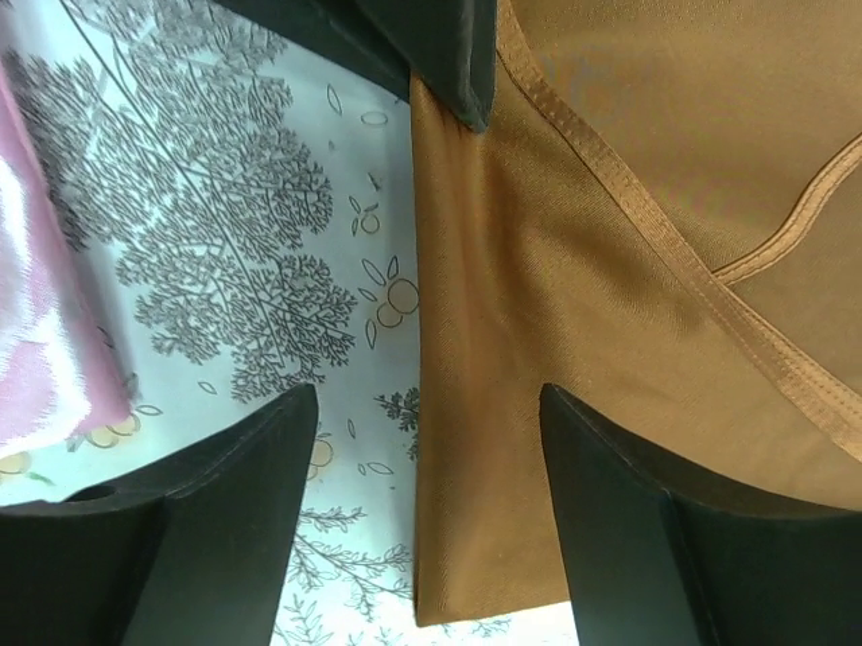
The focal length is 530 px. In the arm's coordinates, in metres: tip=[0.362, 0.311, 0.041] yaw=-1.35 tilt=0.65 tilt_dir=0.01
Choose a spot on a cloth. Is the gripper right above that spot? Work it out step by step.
Cloth: pixel (61, 389)
Where the gripper would land: (421, 384)
Gap right in the picture ≈ -0.099 m
Gap up in the picture ≈ 0.005 m
Picture right, in the arm's axes = (cos(yaw), sin(yaw)) = (cos(-1.35), sin(-1.35)) = (0.219, -0.976)
Picture up, in the arm's axes = (-sin(yaw), cos(yaw)) = (0.976, 0.219)
Move = gap right × picture right + gap up × picture up = -0.099 × (0.219, -0.976) + 0.005 × (0.976, 0.219) = (-0.017, 0.098) m
New position = tip + move = (0.362, 0.311) + (-0.017, 0.098) = (0.345, 0.409) m
Length of the move = √((-0.017)² + 0.098²) = 0.099 m
Lined up (within 0.02 m)? 0.099 ≥ 0.02, so no
